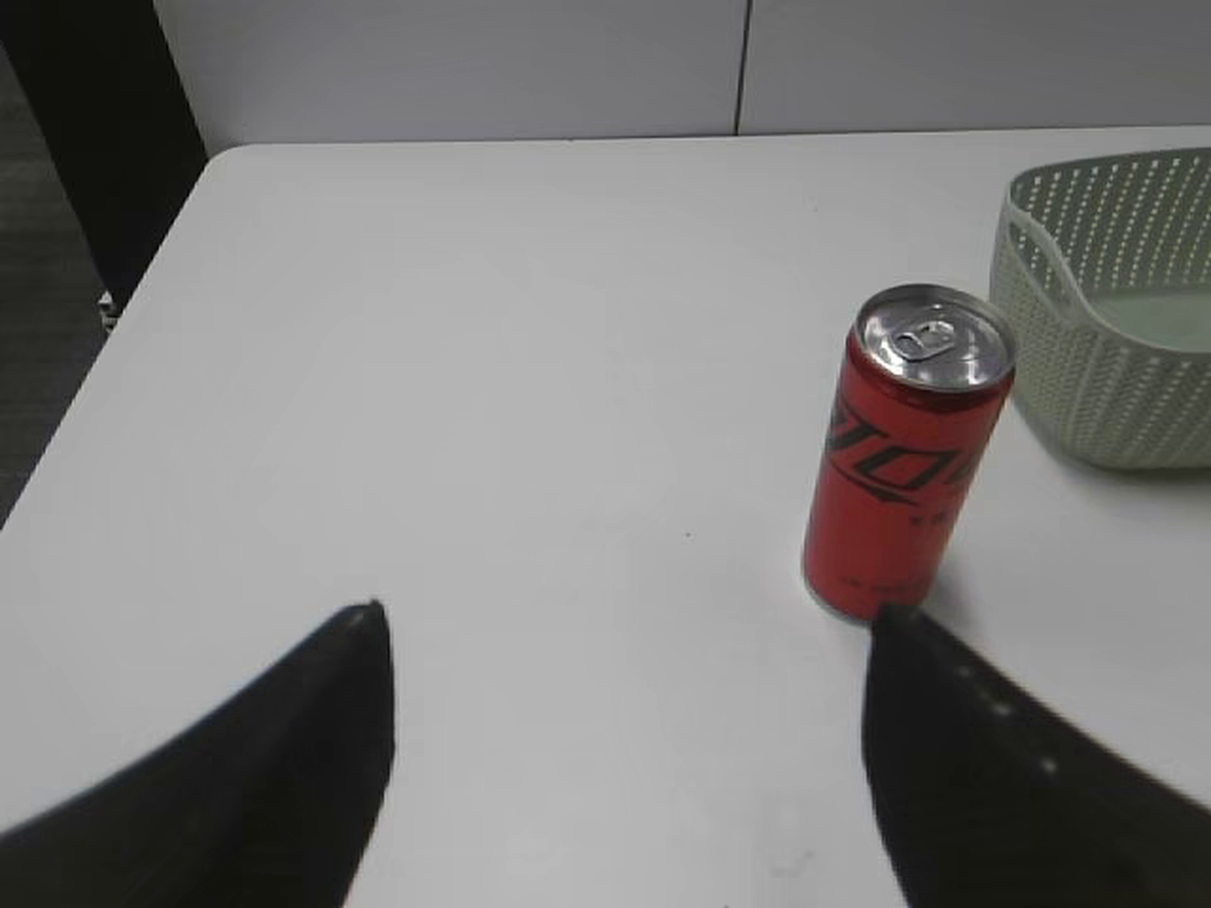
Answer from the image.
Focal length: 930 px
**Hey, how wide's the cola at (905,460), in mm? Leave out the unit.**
55

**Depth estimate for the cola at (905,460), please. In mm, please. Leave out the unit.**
331

